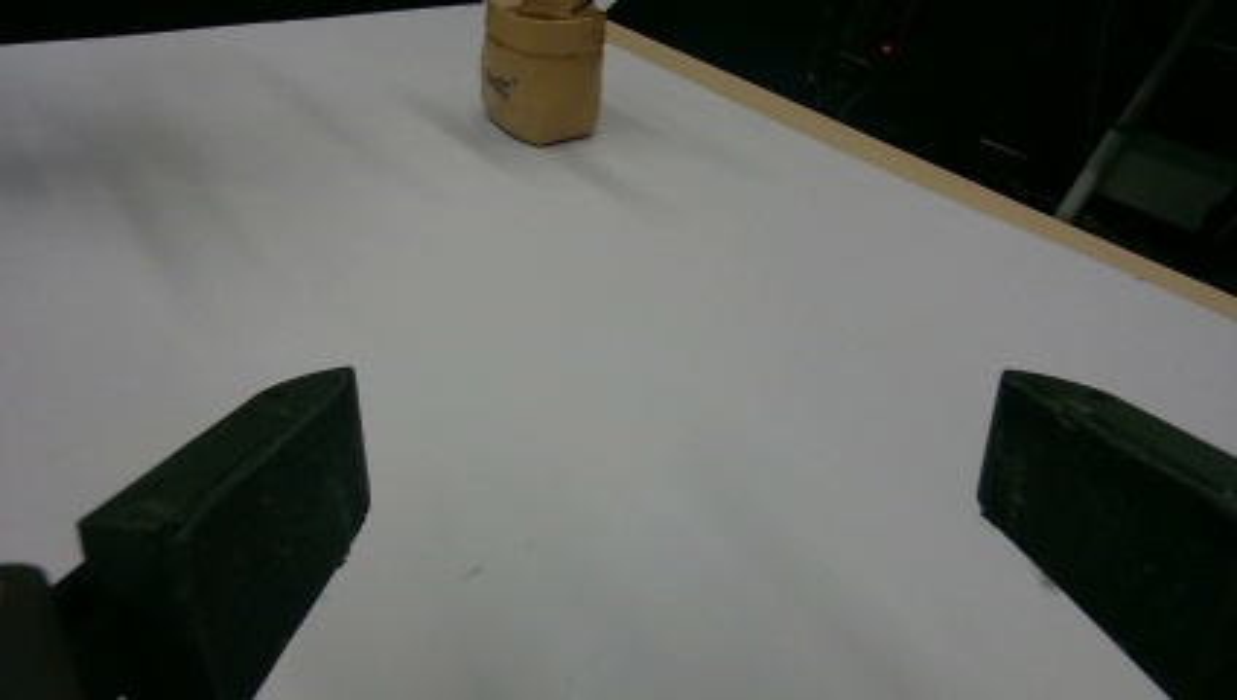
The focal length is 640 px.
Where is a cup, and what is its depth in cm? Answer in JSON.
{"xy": [541, 74], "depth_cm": 37.6}
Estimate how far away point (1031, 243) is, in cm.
37.4
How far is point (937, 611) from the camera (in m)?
0.19
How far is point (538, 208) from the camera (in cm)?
35.1
